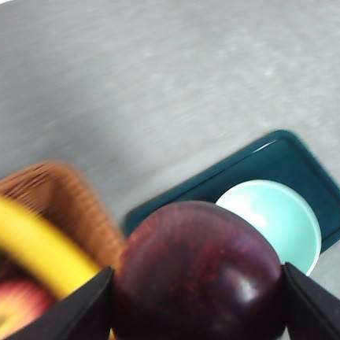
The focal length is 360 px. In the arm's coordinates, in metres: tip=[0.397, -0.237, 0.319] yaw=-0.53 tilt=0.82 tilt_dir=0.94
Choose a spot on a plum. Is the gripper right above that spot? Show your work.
Plum: pixel (198, 297)
Going straight down, the gripper lands at: (202, 275)
Error right in the image ≈ -0.005 m
Error up in the image ≈ -0.012 m
Image right, in the arm's axes = (cos(yaw), sin(yaw)) = (cos(-0.53), sin(-0.53)) = (0.863, -0.506)
Image up, in the arm's axes = (-sin(yaw), cos(yaw)) = (0.506, 0.863)
Move = error right · image right + error up · image up = -0.005 · (0.863, -0.506) + (-0.012) · (0.506, 0.863) = (-0.010, -0.008) m
Goal = tip + move = (0.397, -0.237) + (-0.010, -0.008) = (0.387, -0.245) m
Distance to move = √((-0.010)² + (-0.008)²) = 0.013 m
Lined up (within 0.02 m)? 0.013 < 0.02, so yes
